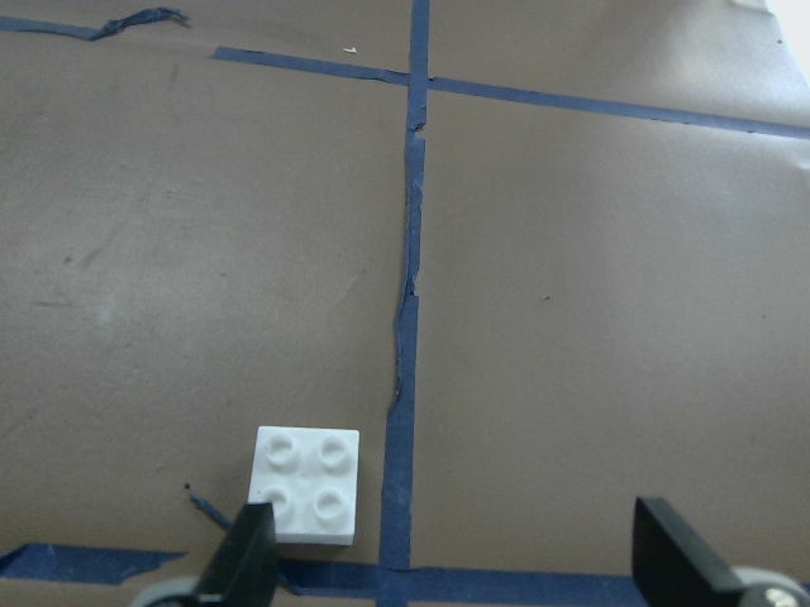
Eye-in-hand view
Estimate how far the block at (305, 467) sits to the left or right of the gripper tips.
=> left: 4.3 centimetres
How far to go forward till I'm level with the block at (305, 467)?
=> 1.8 centimetres
